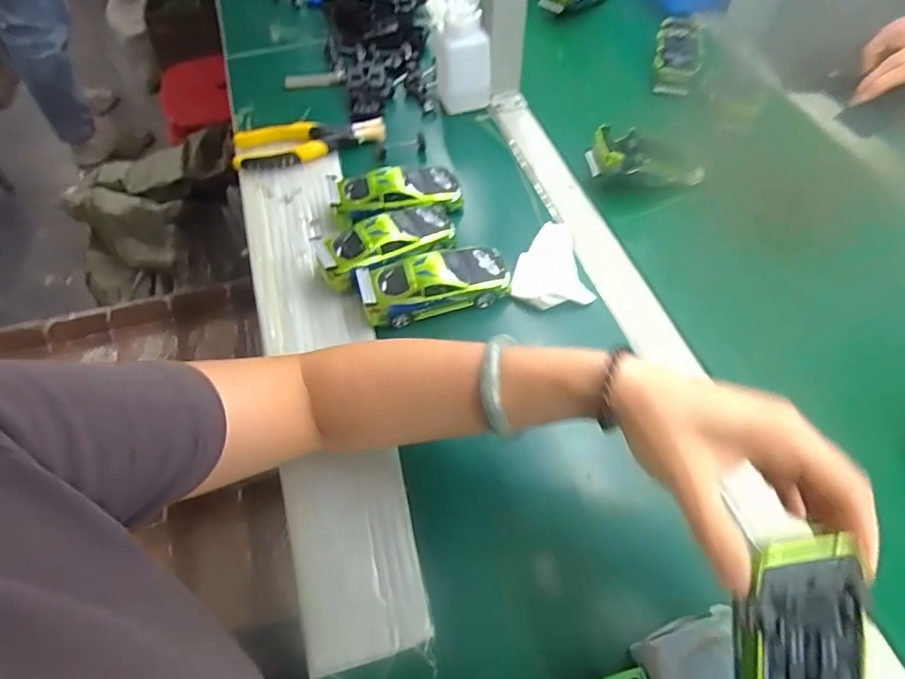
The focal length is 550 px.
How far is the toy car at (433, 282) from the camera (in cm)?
48.1
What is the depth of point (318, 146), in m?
0.614
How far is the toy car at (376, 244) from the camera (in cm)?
50.8
